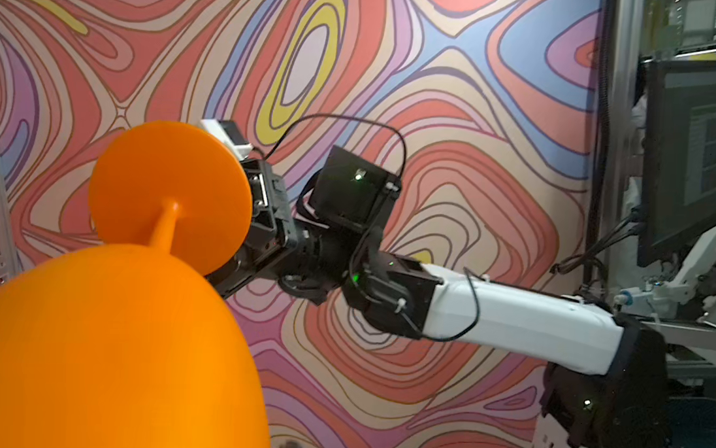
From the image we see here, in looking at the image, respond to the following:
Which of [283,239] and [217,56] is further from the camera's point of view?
[217,56]

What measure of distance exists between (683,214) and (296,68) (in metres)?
0.556

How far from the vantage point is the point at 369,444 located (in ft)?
2.765

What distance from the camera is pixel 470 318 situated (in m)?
0.438

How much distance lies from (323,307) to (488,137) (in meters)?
0.371

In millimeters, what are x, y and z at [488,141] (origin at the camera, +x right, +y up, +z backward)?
(194, 121, -756)

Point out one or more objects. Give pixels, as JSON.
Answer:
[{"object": "bowl", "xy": [47, 416]}]

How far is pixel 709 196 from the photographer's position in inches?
29.69

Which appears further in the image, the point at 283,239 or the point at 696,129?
the point at 696,129

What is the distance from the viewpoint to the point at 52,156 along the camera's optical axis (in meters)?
0.670

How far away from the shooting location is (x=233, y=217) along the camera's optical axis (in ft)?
0.454

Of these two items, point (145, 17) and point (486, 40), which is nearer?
point (145, 17)

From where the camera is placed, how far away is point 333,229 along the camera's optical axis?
40.9 centimetres

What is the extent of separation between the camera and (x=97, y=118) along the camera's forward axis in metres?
0.663

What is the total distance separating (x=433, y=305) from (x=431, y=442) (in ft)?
1.749

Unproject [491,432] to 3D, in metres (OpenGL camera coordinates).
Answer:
(0.229, -0.353, -0.867)

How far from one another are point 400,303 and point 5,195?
73.0cm

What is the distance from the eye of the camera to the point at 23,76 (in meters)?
0.638
